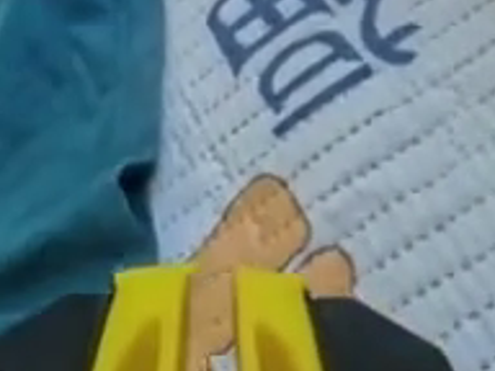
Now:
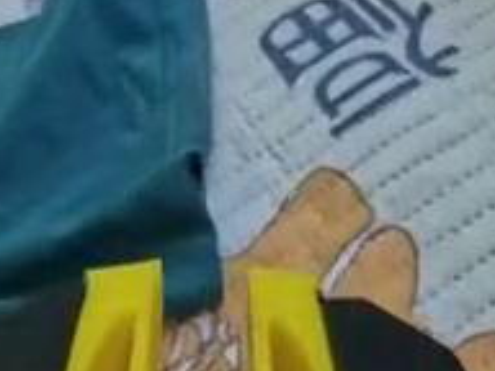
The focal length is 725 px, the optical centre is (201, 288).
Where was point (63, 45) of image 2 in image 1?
[13, 29]
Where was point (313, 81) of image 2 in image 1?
[259, 68]
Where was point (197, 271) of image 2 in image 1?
hidden
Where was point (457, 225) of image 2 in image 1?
[399, 249]
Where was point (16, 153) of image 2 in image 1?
out of view
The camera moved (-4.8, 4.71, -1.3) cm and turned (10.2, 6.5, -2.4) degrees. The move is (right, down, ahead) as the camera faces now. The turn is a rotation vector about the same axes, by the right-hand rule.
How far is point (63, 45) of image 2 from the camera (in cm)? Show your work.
In image 1: (13, 29)
Lens distortion: too large to triangulate
Depth ≈ 30.6 cm
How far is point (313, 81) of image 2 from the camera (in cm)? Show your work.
In image 1: (259, 68)
Lens distortion: too large to triangulate
Depth ≈ 26.7 cm
